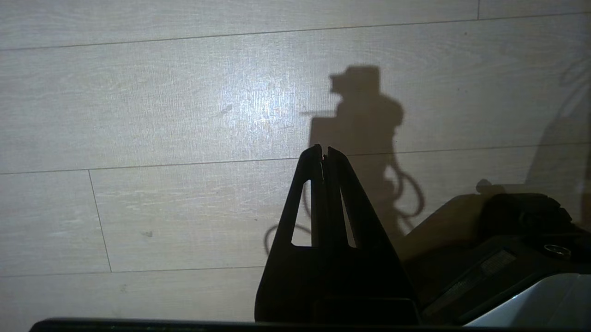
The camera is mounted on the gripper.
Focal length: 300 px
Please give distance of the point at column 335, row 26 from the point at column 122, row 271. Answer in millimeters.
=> I get 565 mm.
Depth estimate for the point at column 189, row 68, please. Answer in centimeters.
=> 46.5 cm or so.
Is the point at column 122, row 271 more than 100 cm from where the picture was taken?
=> no
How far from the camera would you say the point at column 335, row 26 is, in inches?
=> 17.6 in.
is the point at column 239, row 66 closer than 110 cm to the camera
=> yes
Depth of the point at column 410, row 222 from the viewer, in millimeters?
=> Looks like 520 mm.
